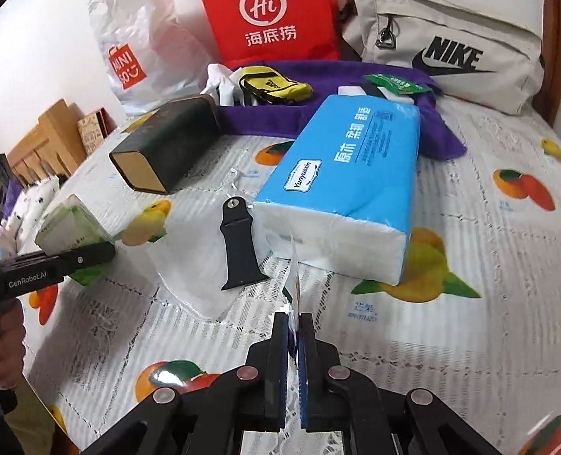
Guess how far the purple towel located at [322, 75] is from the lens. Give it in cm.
39.8
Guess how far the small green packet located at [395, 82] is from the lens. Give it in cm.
28.6
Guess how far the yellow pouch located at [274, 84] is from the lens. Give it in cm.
35.1
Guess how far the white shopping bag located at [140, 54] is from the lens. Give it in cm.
36.9
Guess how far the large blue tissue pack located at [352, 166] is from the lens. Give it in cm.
14.7
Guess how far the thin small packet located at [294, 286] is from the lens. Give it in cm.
13.0
